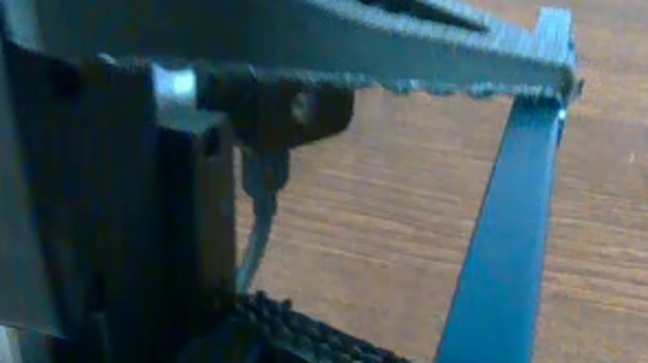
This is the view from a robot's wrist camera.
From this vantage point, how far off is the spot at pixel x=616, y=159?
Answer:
360 millimetres
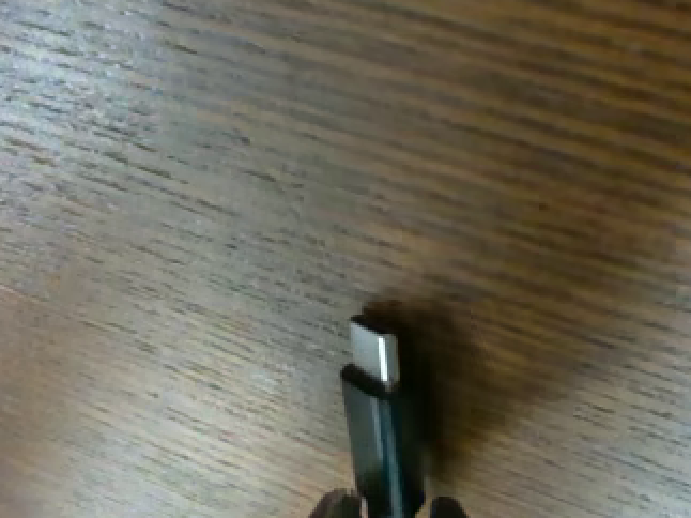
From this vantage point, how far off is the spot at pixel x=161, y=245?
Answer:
97 millimetres
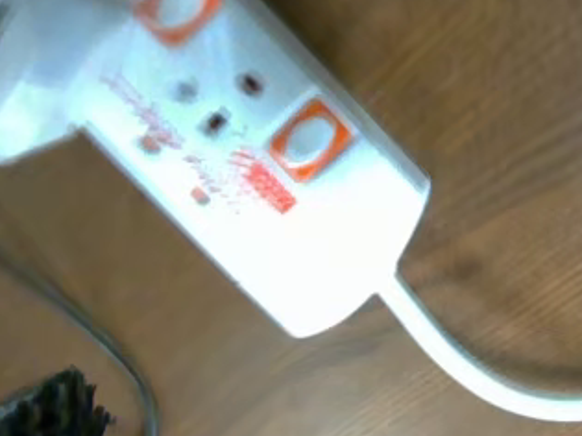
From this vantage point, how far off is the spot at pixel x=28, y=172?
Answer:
254 millimetres
